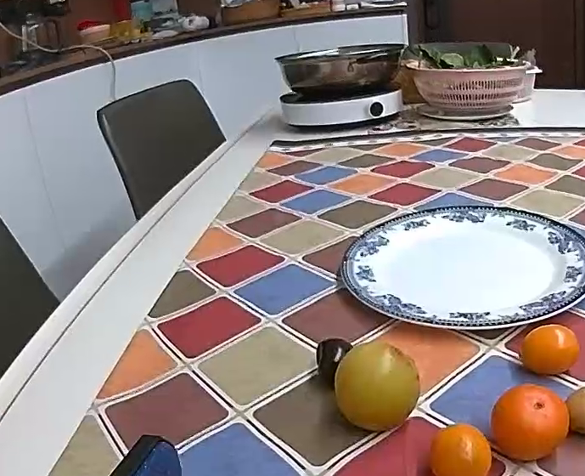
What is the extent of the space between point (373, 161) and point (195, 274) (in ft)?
1.192

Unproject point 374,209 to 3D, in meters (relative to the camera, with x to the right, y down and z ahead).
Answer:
(0.093, -0.033, 0.589)

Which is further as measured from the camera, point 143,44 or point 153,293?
point 143,44

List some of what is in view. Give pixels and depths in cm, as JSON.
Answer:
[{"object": "steel pot", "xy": [341, 70], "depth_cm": 95.0}]

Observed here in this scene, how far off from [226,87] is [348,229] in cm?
181.1

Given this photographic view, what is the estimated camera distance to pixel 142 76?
1676mm

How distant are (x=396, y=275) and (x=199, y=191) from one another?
0.413 m

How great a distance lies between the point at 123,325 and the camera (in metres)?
0.441

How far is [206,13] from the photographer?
2342 mm

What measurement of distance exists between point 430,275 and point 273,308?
0.133 m

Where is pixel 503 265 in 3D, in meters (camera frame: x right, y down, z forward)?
(0.180, 0.022, 0.423)

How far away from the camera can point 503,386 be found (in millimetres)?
291

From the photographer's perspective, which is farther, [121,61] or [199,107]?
[121,61]

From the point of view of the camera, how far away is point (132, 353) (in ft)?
1.305

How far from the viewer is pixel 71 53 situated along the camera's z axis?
5.149ft

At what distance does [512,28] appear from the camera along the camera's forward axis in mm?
2305

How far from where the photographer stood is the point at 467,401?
0.944 feet

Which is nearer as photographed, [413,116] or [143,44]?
[413,116]
